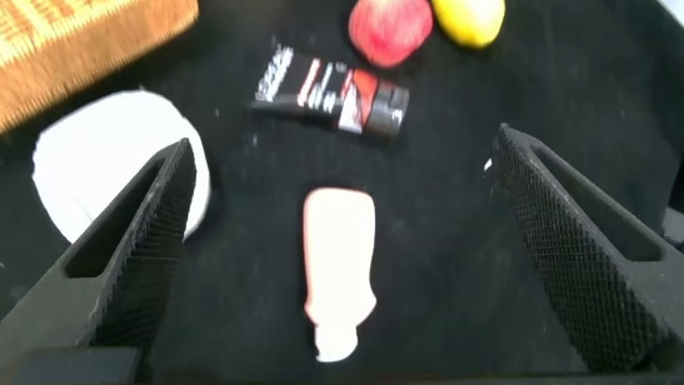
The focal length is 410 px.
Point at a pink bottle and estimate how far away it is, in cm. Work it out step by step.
Location: (338, 263)
Endpoints: (338, 189), (340, 359)
Size in the image = √((340 − 338)² + (359 − 189)²) = 170 px
Real size ≈ 11.5 cm
Depth = focal length × real size / size in the image = 410 × 11.5 / 170 = 27.7 cm
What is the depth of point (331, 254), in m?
0.281
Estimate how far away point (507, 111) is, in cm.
42.8
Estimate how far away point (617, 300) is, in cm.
7.3
